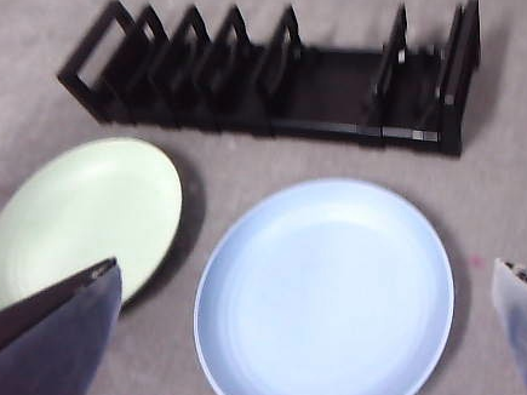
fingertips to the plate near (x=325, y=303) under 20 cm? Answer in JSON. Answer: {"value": false}
